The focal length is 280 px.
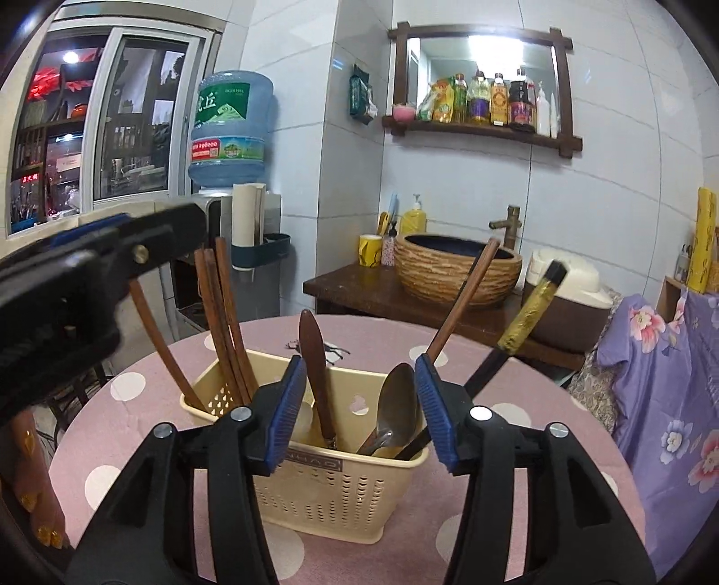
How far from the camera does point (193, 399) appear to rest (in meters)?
0.14

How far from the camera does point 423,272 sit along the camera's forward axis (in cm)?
66.3

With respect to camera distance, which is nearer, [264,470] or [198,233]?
[264,470]

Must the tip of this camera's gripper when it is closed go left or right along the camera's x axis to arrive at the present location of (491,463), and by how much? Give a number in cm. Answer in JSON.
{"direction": "right", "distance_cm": 3.3}

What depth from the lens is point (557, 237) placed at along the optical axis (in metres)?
0.80

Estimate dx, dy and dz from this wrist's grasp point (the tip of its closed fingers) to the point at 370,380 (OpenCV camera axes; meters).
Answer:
(0.005, 0.023, 0.048)

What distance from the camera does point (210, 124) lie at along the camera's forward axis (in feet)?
2.01

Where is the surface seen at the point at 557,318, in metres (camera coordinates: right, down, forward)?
(0.411, 0.059, 0.468)

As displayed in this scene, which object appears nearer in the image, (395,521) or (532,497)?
(532,497)

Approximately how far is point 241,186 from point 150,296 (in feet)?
1.85

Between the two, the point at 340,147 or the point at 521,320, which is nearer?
the point at 521,320

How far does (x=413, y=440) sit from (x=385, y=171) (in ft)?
3.60

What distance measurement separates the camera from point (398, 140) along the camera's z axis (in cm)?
99.9

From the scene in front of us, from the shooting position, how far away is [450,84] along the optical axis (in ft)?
2.47

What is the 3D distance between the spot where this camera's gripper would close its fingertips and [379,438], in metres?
0.04

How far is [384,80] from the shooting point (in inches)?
35.36

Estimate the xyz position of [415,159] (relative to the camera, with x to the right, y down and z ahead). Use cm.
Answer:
(21.6, -51.5, 98.9)

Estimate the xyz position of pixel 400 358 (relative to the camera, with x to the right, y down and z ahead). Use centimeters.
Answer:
(6.9, 11.7, 46.3)

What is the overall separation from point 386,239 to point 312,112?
0.51m

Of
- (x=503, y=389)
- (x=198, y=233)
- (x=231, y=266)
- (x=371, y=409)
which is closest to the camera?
(x=198, y=233)

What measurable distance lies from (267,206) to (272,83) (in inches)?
17.16

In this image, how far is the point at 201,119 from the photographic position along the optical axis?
609 millimetres

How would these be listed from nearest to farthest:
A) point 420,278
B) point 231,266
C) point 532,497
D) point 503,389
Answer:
point 532,497 < point 503,389 < point 420,278 < point 231,266

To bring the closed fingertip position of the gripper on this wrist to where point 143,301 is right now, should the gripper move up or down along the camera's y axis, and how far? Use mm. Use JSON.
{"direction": "up", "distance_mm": 31}

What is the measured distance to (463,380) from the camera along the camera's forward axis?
41.0cm

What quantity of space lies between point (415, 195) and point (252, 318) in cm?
72.6

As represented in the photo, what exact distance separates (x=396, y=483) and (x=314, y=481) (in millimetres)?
47
